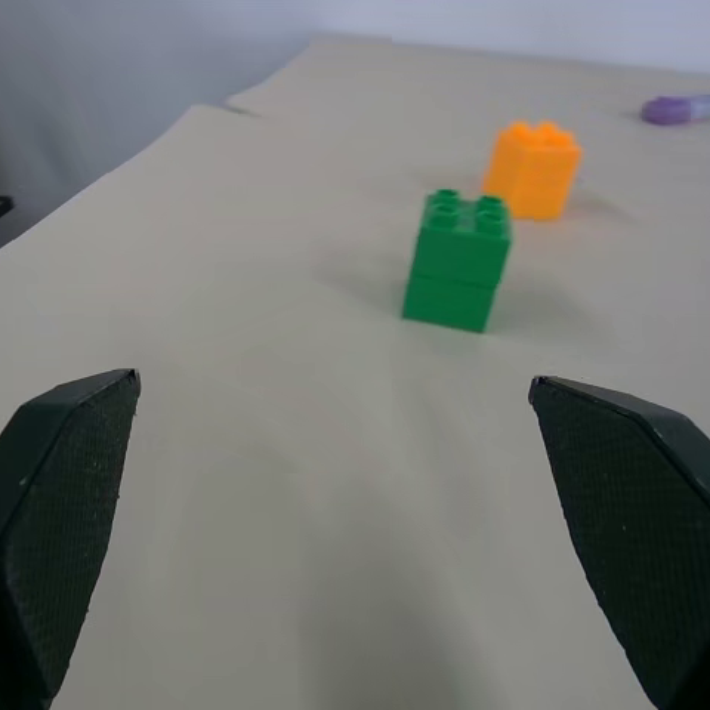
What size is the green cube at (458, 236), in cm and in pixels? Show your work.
Actual size ~ 3.0 cm
Endpoints: (420, 230), (509, 245)
Size in the image = sqrt((509 - 420)**2 + (245 - 230)**2) = 90 px
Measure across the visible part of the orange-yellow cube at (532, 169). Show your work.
Actual size ~ 4.2 cm
Endpoints: (493, 158), (572, 182)
Size in the image = sqrt((572 - 493)**2 + (182 - 158)**2) = 83 px
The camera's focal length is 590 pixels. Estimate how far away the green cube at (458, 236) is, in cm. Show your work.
Distance from the camera = focal length * actual size / size in the image = 590 * 3.0 / 90 = 19.7 cm
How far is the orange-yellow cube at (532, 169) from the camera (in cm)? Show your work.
Distance from the camera = focal length * actual size / size in the image = 590 * 4.2 / 83 = 29.9 cm
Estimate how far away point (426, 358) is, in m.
0.196
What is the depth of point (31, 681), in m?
0.064
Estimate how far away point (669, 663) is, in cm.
6.7
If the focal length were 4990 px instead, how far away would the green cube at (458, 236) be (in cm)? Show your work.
Distance from the camera = focal length * actual size / size in the image = 4990 * 3.0 / 90 = 166.3 cm
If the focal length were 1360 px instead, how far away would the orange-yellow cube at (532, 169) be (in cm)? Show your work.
Distance from the camera = focal length * actual size / size in the image = 1360 * 4.2 / 83 = 68.8 cm
